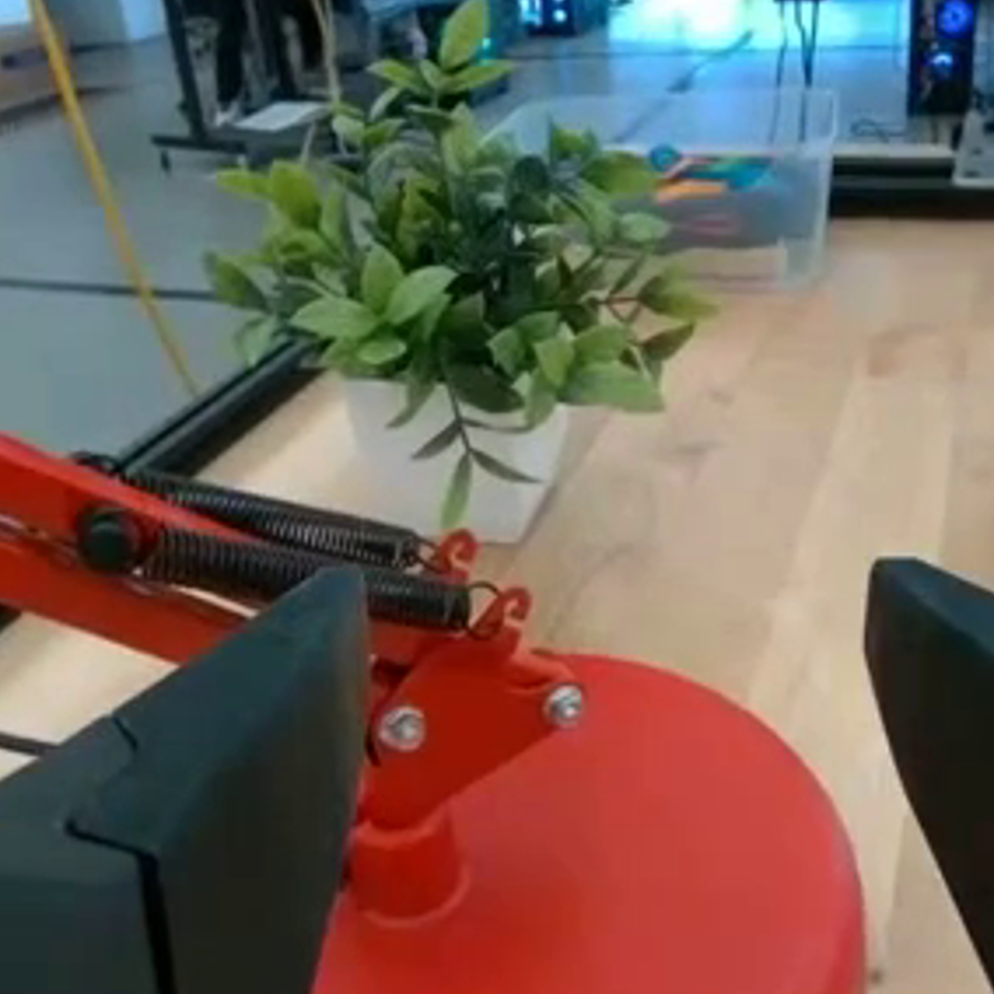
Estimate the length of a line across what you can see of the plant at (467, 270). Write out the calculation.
Actual span ≈ 12.3 cm
Edges: (334, 365), (631, 155)
Span in pixels = √((631 - 334)² + (365 - 155)²) = 364 px
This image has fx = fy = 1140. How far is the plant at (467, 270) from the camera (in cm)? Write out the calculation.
Depth = focal length · actual span / span in pixels = 1140 · 12.3 / 364 = 38.5 cm
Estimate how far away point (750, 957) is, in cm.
21.9
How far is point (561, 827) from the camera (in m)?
0.251
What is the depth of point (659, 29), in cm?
486.6
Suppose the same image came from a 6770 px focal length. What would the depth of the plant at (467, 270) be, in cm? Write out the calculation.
Depth = focal length · actual span / span in pixels = 6770 · 12.3 / 364 = 228.8 cm
